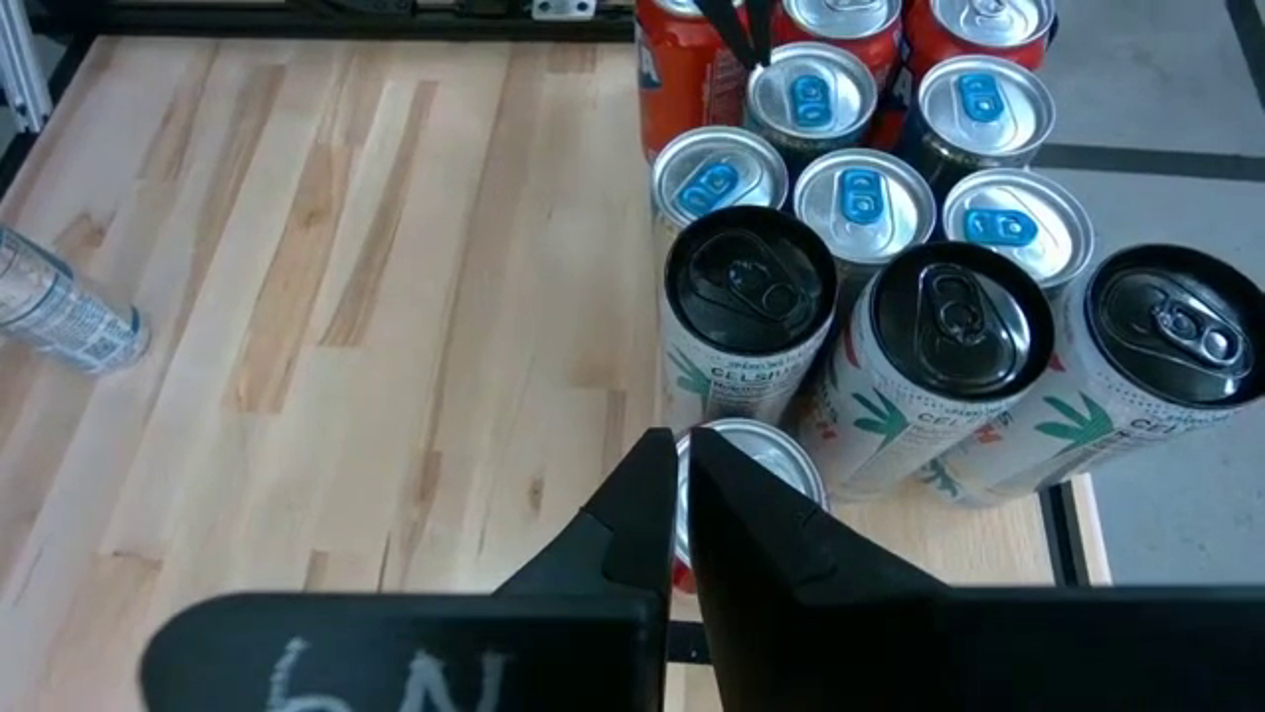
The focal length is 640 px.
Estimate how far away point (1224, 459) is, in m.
1.18
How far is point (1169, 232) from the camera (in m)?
1.35
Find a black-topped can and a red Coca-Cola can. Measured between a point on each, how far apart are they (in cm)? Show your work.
Black-topped can: at (748, 273), depth ≈ 20.8 cm
Red Coca-Cola can: at (995, 38), depth ≈ 28.3 cm
Gap in the image plane ≈ 17.0 cm
Depth gap = 28.3 − 20.8 = 7.5 cm
Total distance = √(gap in the image plane² + depth gap²) = √(17.0² + 7.5²) = 18.6 cm
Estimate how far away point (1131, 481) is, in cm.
116.6
